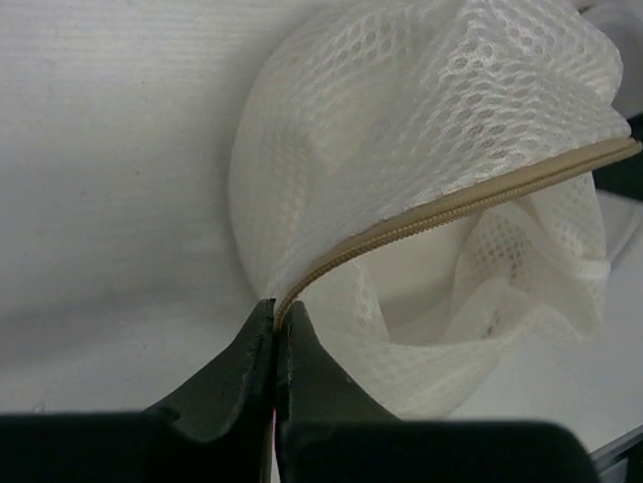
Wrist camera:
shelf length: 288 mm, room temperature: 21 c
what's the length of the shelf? 288 mm
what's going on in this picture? a dark gripper is pinching the end of a tan zip on a white mesh bag that's lying on a pale surface.
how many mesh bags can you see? there's one mesh bag.
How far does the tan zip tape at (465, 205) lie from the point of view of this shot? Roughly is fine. 0.12 m.
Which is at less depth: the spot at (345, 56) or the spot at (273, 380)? The spot at (273, 380).
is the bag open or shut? it's open.
